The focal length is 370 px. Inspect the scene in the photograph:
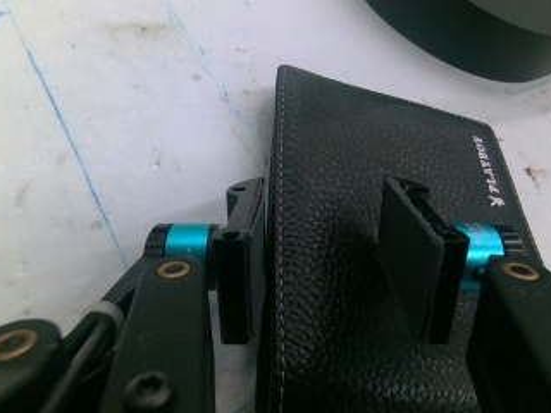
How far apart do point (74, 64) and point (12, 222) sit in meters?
0.060

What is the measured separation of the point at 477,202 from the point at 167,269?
9.9 cm

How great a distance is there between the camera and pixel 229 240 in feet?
0.237

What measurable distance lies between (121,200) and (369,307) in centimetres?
7.3

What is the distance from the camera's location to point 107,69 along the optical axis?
0.421 feet

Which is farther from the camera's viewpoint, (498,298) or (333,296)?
(333,296)

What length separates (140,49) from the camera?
137mm

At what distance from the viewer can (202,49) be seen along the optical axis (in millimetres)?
146

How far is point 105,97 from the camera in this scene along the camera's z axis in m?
0.122

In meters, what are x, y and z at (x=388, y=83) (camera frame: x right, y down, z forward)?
(0.052, -0.057, 0.170)

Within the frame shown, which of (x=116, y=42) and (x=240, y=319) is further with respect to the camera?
(x=116, y=42)

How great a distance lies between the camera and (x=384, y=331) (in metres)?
0.086

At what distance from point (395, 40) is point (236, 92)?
0.101 m

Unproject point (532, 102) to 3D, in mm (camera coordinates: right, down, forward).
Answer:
(143, -58, 201)

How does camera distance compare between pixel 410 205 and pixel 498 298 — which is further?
pixel 410 205

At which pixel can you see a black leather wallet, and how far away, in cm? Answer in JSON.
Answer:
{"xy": [374, 214], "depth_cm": 10.2}

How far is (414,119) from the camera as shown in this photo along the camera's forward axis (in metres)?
0.135

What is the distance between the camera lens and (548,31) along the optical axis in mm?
258
